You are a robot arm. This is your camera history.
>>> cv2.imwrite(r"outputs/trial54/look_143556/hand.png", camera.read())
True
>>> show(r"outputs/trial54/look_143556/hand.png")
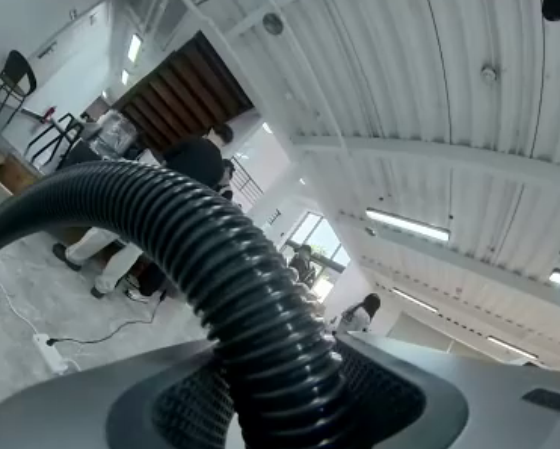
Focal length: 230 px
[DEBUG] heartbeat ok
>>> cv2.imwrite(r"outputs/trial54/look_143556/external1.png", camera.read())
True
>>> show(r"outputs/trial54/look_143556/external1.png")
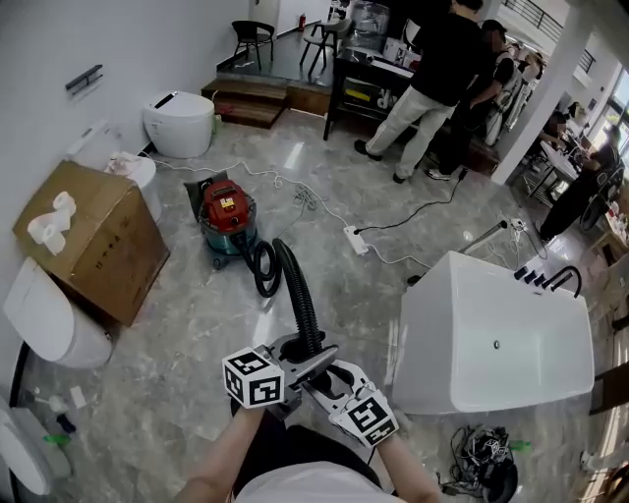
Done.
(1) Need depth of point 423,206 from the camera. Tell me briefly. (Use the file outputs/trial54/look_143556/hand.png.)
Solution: The camera sees point 423,206 at a depth of 2.72 metres.
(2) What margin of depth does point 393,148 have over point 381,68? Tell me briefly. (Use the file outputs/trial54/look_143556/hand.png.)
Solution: Depth-wise, point 393,148 exceeds point 381,68 by 0.50 metres.
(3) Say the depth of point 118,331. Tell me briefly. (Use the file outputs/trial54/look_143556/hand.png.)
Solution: Looking through the camera, point 118,331 is about 1.36 metres away.
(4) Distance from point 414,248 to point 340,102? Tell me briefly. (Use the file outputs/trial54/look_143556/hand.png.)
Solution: Point 340,102 and point 414,248 are 2.52 metres apart.
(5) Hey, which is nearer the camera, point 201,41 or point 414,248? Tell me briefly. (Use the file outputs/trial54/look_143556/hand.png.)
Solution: Out of point 201,41 and point 414,248, closest to the camera is point 201,41.
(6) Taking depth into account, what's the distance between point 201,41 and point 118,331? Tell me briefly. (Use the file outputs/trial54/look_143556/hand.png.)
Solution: Going straight from point 201,41 to point 118,331 covers 3.28 metres.
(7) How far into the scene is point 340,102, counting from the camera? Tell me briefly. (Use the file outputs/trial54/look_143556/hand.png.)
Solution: The camera is separated from point 340,102 by 2.30 metres.
